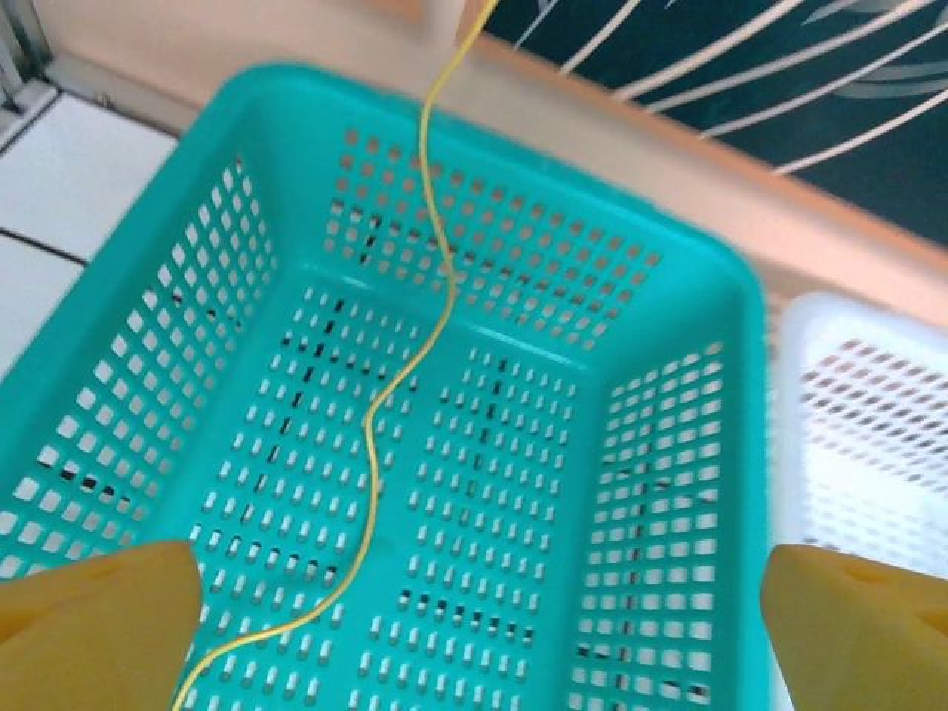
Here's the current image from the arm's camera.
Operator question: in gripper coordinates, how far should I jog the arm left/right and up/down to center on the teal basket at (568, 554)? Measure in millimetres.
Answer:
It's 48 millimetres right and 152 millimetres down in the gripper's frame.
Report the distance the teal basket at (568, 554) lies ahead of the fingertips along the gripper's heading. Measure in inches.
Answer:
Around 6 inches to go.
